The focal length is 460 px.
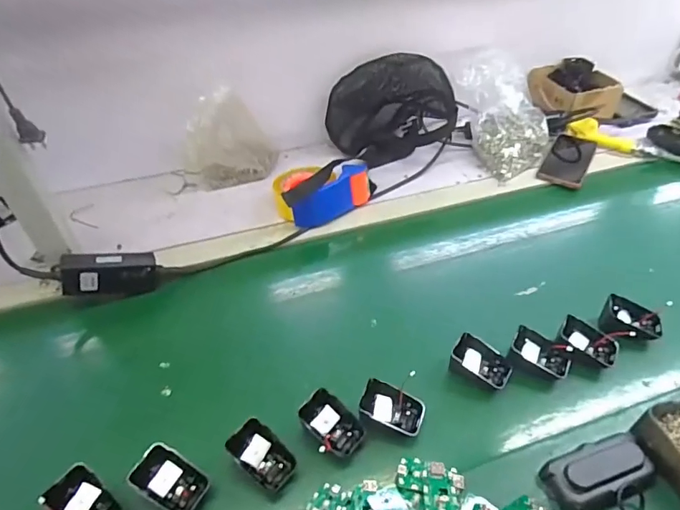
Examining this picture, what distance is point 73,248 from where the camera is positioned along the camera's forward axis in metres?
0.661

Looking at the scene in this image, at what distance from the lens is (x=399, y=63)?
856 millimetres

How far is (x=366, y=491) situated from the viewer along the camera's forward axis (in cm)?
44.6

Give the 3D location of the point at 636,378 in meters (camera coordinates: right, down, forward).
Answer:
(0.365, 0.152, 0.562)

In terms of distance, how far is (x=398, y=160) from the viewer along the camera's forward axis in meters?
0.897

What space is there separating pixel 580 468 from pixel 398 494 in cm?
17.8

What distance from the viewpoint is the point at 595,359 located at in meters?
0.550

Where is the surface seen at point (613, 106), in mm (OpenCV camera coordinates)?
(580, -316, 972)

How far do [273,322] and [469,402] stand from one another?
384 millimetres

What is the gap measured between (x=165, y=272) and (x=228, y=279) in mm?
107

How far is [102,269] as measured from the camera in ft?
2.079

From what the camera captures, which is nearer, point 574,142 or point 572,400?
point 572,400

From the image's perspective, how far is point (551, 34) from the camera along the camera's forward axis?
3.454ft

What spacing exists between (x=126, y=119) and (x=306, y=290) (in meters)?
0.426

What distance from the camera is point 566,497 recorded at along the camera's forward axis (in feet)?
1.415

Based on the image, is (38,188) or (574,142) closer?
(38,188)

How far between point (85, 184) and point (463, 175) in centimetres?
63.4

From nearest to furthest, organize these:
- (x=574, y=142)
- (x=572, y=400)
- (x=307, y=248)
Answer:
(x=572, y=400)
(x=307, y=248)
(x=574, y=142)

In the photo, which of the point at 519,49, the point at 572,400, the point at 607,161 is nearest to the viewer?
the point at 572,400

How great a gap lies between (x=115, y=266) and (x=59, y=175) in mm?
143

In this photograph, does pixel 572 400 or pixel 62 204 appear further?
pixel 62 204

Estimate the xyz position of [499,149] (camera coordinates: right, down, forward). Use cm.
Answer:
(29.2, -19.4, 84.4)

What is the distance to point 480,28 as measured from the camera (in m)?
1.052
